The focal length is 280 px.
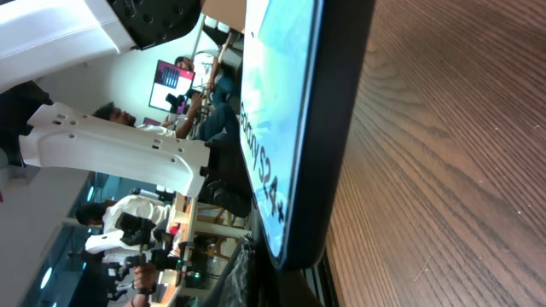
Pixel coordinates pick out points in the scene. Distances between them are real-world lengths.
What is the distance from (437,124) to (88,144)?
1.198 feet

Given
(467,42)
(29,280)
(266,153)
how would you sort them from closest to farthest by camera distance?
(266,153) → (467,42) → (29,280)

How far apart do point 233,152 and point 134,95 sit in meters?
4.21

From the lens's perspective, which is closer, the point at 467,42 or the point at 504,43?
the point at 504,43

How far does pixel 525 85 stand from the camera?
0.669 feet

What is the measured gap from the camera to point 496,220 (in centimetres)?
19.6

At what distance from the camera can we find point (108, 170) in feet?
1.09

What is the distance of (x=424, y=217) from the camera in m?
0.25

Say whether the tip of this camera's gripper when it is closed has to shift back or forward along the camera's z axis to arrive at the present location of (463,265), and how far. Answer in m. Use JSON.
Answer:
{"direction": "forward", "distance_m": 0.112}

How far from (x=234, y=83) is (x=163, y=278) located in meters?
2.54

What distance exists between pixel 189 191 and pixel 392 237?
0.798 feet

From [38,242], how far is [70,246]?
0.42 meters

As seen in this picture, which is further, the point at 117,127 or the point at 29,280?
the point at 29,280

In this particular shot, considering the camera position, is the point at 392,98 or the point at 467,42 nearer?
the point at 467,42

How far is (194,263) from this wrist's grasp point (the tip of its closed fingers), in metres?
1.62

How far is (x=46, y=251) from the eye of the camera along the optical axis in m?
4.04

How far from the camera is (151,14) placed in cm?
20.4

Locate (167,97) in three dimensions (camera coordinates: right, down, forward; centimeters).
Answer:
(-137.0, -73.3, 367.9)

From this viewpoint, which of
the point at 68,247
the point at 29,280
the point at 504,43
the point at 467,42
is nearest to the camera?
the point at 504,43

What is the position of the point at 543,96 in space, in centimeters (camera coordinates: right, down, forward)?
(19.1, -3.9, 19.2)

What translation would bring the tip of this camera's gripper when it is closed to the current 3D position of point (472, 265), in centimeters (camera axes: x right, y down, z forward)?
(14.9, 4.9, 10.8)

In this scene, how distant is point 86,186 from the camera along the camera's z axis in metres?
4.63

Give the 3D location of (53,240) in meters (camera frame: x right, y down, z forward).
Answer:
(-3.241, 1.305, 4.088)

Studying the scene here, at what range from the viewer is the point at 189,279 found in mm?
1499

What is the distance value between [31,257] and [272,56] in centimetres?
522.0

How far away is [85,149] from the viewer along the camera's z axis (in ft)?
1.01

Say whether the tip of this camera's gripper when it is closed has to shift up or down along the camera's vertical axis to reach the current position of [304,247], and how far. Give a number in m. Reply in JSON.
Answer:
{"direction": "up", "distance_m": 0.017}
